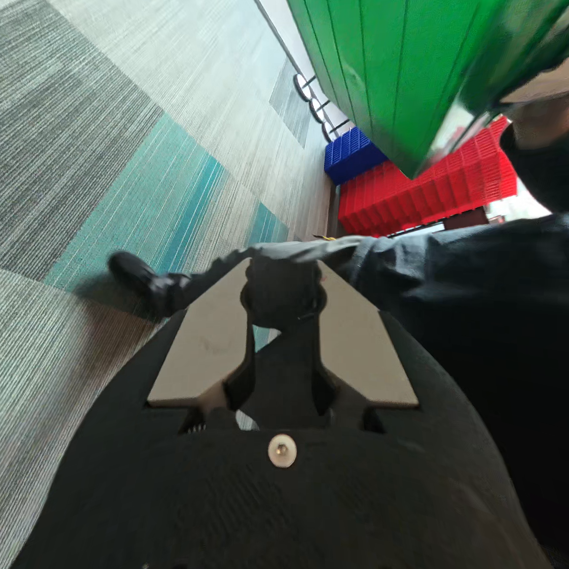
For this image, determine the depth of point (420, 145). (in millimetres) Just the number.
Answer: 248
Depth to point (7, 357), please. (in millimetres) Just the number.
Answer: 607
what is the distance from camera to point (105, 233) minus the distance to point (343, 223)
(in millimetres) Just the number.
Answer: -1565
